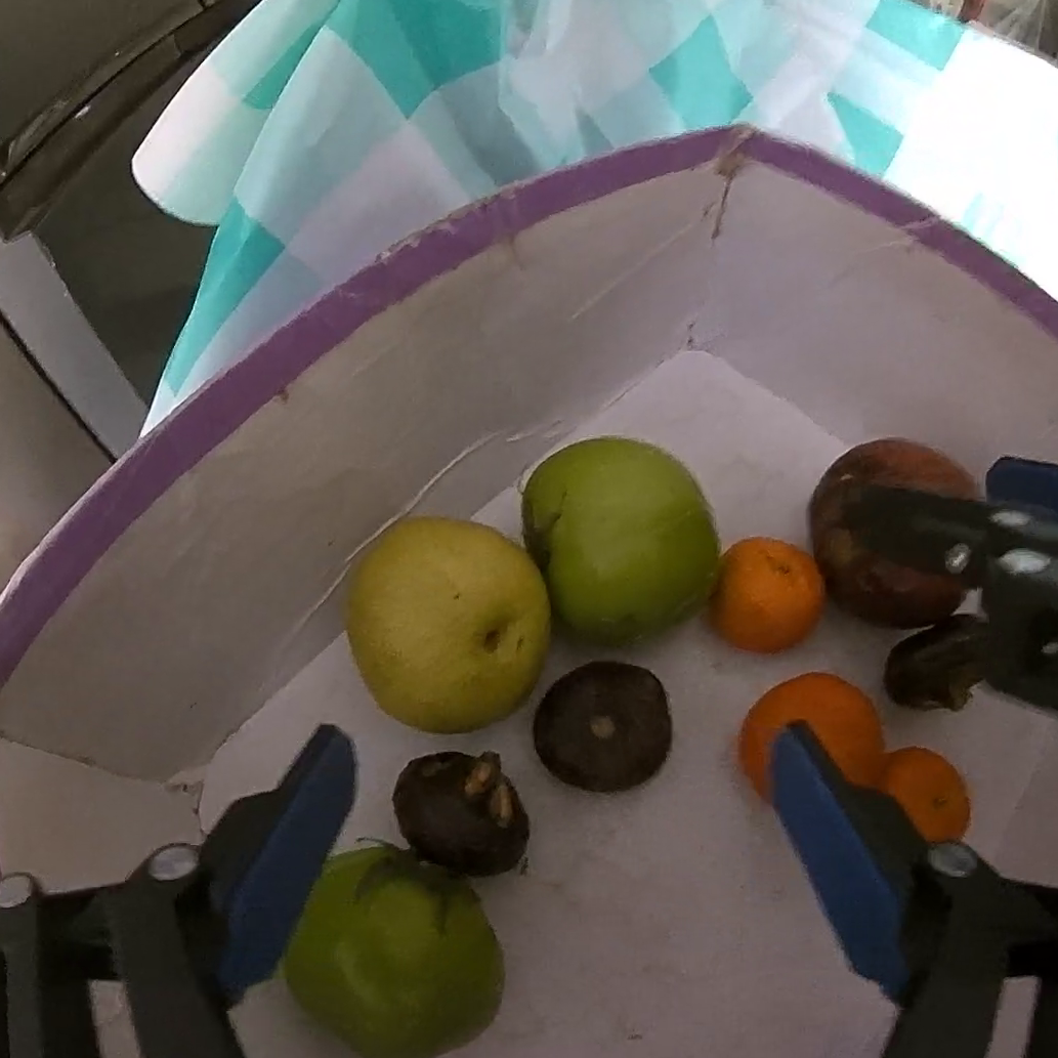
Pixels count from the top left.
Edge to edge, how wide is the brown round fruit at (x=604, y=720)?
Something like 0.041 m.
